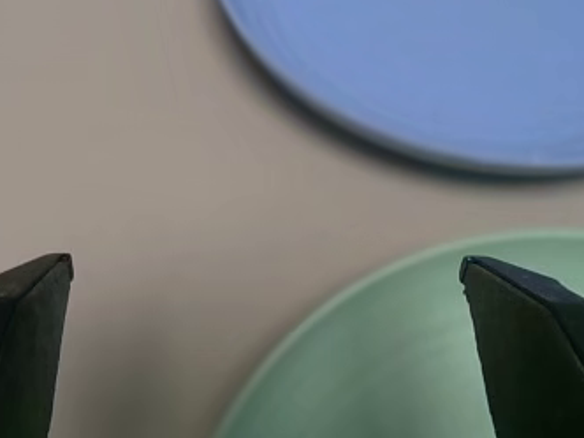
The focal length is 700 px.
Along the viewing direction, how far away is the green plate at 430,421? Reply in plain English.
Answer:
Along the camera's viewing axis, the green plate at 430,421 is 18.3 cm out.
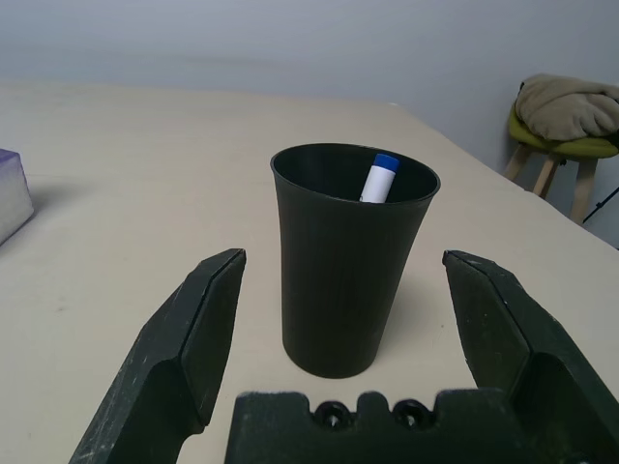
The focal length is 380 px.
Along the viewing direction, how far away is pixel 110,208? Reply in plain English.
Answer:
Along the camera's viewing axis, pixel 110,208 is 37.6 cm out.
